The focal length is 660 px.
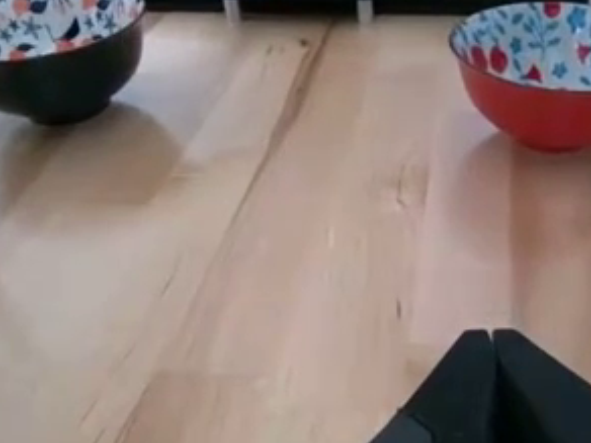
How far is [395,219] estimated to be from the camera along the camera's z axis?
1.043ft

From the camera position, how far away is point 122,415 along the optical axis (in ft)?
0.813

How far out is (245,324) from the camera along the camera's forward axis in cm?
27.6

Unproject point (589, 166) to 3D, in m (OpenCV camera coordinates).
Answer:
(0.159, -0.031, 0.335)

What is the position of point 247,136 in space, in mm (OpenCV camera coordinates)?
(-26, -50, 402)

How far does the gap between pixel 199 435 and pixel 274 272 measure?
8.6 centimetres

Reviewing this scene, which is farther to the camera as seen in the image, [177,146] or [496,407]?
[177,146]

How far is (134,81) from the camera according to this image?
478mm

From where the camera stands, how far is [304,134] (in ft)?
1.295

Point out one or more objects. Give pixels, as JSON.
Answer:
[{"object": "red-sided floral bowl", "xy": [563, 73]}]

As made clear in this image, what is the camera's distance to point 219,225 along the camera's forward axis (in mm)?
333

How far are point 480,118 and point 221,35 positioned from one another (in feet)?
0.769

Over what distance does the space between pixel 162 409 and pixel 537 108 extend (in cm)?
21.5

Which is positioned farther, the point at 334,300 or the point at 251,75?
the point at 251,75

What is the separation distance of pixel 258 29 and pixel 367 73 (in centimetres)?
12.6

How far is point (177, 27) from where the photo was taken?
1.830 ft

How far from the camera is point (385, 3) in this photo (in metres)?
0.537

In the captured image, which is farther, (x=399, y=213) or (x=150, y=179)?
(x=150, y=179)
